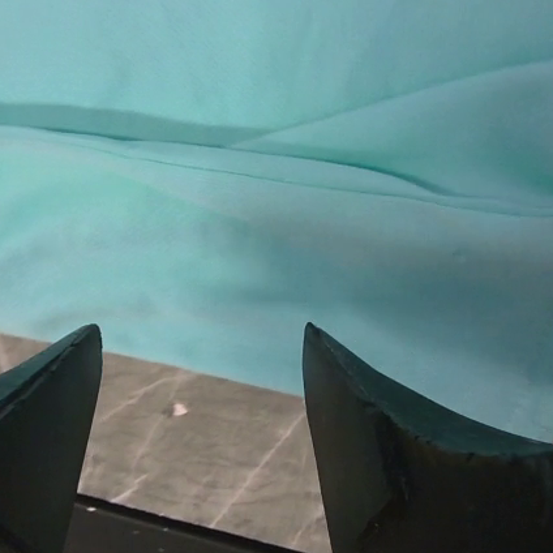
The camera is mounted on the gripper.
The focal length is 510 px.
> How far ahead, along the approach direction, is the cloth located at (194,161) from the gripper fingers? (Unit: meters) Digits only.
0.070
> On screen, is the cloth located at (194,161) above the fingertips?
yes
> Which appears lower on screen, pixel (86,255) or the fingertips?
the fingertips
